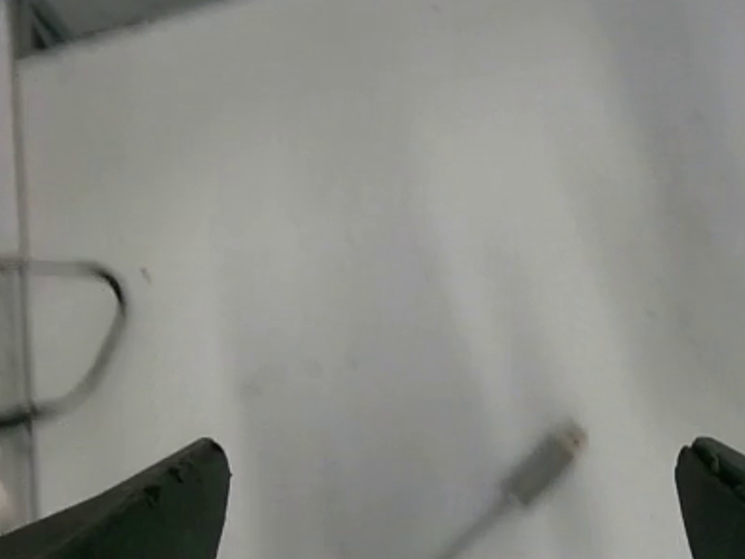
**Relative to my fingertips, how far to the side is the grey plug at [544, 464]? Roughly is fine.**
42 millimetres to the right

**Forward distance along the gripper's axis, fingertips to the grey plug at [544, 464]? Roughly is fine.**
~109 millimetres

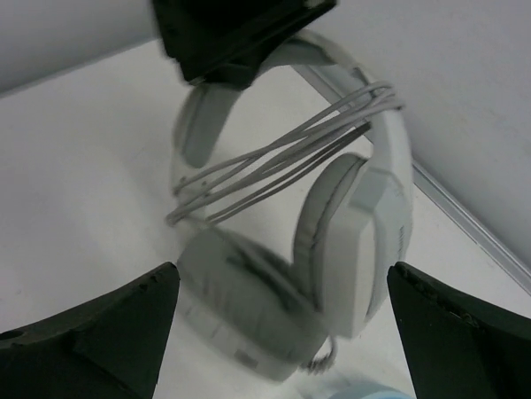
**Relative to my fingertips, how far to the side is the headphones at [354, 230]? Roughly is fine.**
37 millimetres to the right

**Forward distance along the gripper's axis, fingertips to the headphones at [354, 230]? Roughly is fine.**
~31 millimetres

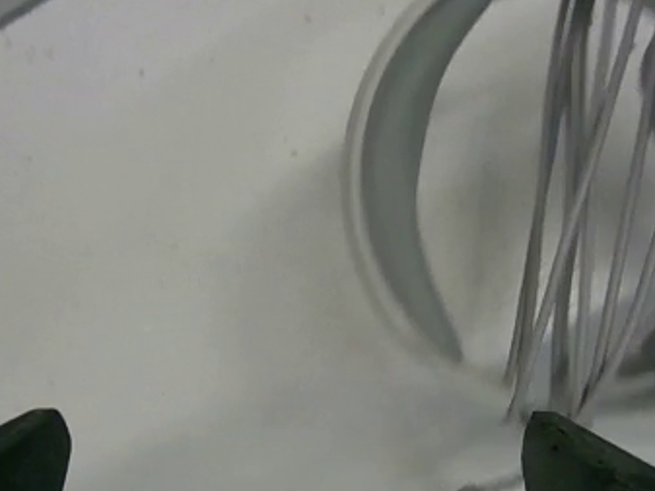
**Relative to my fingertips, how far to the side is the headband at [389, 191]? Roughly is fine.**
31 millimetres to the right

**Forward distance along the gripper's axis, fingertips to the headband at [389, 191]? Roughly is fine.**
~134 millimetres

